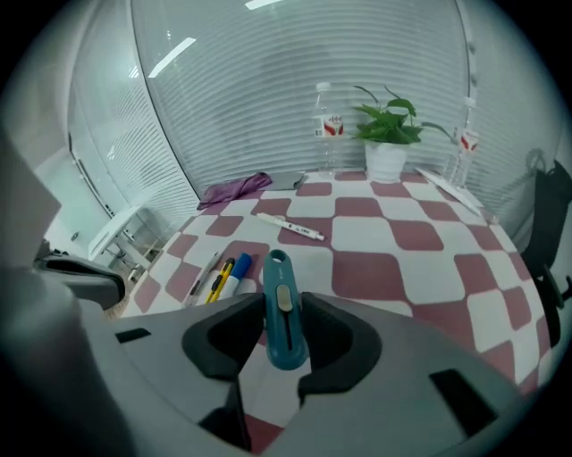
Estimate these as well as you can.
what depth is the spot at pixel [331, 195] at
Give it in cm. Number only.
28.1
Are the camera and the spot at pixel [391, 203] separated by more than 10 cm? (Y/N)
Y.
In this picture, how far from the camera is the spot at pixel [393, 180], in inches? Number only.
10.1
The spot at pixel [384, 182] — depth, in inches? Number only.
10.6
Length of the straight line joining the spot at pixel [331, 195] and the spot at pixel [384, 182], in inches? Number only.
5.6
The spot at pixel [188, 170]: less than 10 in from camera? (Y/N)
N.
